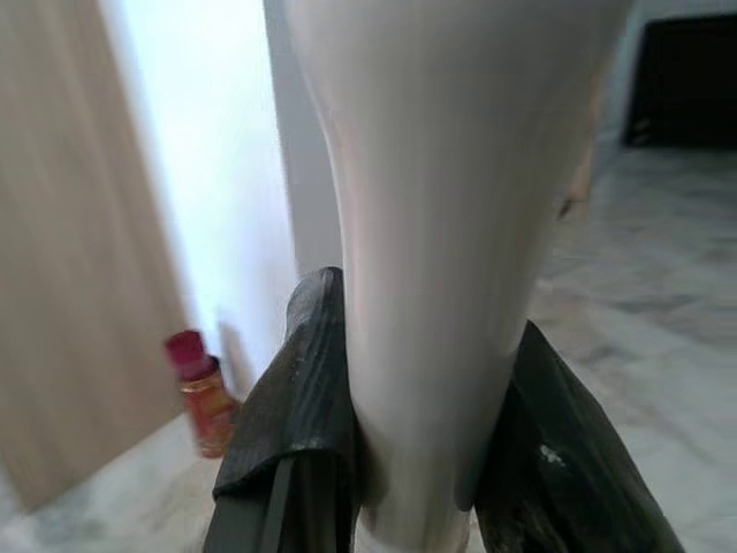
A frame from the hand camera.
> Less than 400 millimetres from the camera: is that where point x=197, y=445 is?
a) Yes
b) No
b) No
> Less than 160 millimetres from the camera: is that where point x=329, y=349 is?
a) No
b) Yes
b) Yes
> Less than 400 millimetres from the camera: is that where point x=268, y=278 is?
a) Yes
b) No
b) No
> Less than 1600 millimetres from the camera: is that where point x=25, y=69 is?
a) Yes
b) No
a) Yes
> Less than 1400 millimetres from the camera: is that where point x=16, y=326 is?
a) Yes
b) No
a) Yes
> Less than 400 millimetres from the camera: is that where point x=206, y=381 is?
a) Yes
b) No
b) No
